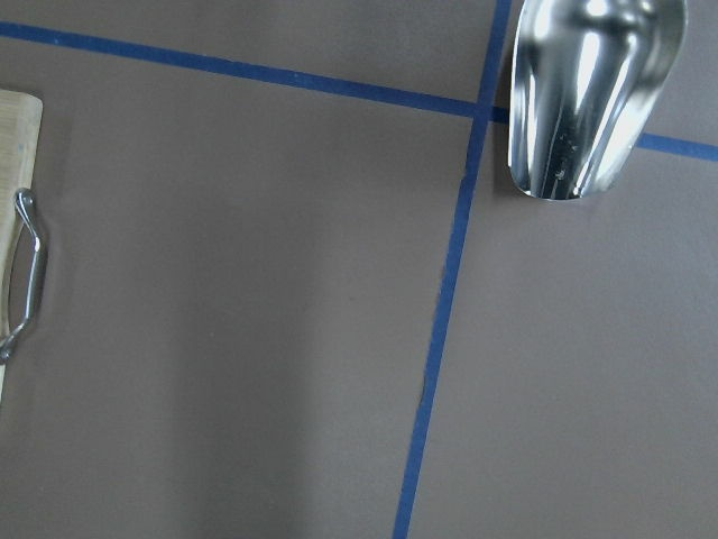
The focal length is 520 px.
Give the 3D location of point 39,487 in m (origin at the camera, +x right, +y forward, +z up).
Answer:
(-0.226, 0.365, -0.156)

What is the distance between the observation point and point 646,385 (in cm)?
36.1

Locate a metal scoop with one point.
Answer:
(589, 90)

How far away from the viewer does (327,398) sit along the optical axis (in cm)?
36.1

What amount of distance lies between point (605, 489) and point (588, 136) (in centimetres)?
24.5

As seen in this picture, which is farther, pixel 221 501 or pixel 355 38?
pixel 221 501

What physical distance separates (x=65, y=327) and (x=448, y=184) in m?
0.28

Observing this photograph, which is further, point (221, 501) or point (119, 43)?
point (221, 501)

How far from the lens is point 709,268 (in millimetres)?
355

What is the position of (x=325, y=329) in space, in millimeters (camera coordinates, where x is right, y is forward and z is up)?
(-23, 357, -43)

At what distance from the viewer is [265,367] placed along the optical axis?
0.36 m

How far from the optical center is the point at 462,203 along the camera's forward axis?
1.152 feet

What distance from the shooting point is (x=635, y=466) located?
1.199 feet

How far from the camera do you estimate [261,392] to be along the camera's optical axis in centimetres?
36.0

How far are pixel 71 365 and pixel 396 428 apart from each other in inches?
9.06

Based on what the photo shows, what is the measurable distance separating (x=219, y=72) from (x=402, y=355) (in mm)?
227

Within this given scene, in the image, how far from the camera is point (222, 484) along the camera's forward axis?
0.36 m

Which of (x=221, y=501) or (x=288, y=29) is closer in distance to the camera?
(x=288, y=29)
